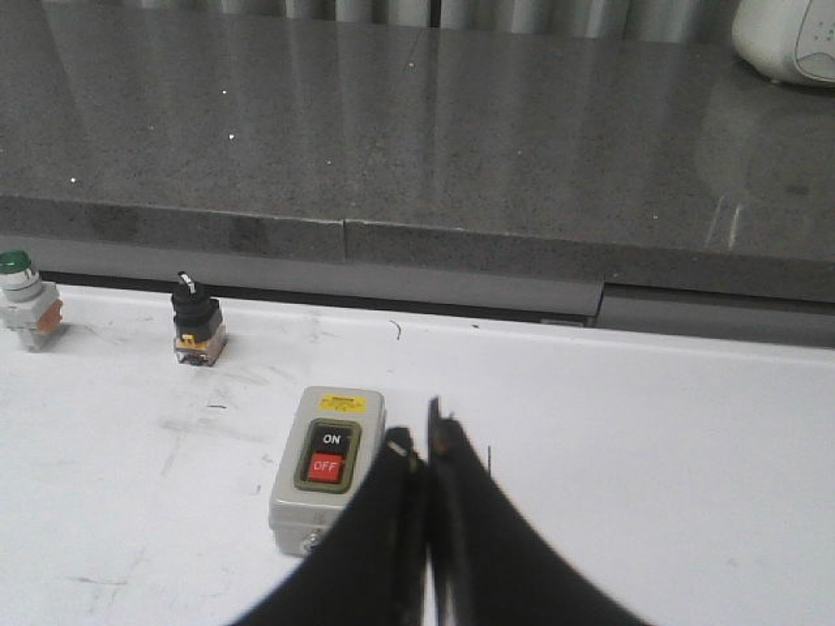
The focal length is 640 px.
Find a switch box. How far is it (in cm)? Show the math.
Position in the image: (337, 429)
Endpoints: (295, 555), (351, 389)
Size in pixels = sqrt((351 - 295)^2 + (555 - 389)^2) = 175 px
Physical size ≈ 10.6 cm
Depth = focal length * physical size / size in pixels = 640 * 10.6 / 175 = 38.8 cm
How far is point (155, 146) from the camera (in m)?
0.625
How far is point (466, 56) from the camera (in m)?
0.906
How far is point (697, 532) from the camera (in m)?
0.411
